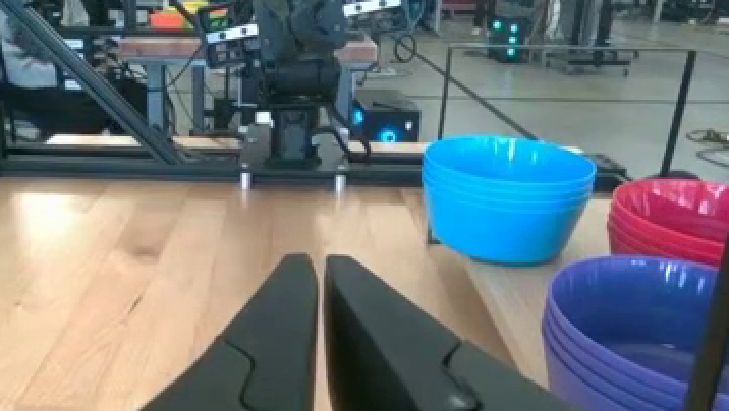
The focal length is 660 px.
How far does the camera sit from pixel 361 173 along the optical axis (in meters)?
0.78

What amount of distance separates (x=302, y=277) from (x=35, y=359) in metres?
0.39

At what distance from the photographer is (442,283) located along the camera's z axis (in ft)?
1.83

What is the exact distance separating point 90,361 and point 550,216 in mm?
344

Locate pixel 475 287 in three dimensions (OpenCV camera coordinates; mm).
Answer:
(86, 66, 555)

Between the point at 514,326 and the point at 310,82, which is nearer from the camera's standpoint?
the point at 514,326

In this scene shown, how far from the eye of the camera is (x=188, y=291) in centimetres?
51.7

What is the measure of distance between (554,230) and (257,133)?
412 millimetres

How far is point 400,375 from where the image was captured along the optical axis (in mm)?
71

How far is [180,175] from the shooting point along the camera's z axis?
2.555ft

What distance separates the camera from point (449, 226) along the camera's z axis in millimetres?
543

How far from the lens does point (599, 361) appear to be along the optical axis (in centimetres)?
31.1

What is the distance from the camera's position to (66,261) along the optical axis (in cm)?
55.5

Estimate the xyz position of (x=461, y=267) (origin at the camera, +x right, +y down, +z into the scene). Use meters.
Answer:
(0.079, 0.052, 0.585)

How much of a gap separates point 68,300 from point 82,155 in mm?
362

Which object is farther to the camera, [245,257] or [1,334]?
[245,257]

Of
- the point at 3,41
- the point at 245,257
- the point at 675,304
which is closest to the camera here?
the point at 675,304

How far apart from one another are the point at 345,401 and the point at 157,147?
0.73m

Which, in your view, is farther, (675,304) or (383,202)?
(383,202)

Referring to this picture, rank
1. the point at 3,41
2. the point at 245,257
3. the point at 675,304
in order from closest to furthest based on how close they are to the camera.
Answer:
1. the point at 675,304
2. the point at 245,257
3. the point at 3,41

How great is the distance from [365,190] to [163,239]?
0.810 ft

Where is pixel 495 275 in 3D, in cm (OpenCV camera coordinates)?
(10.4, 5.7, 57.0)

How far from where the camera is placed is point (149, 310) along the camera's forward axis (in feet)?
1.59
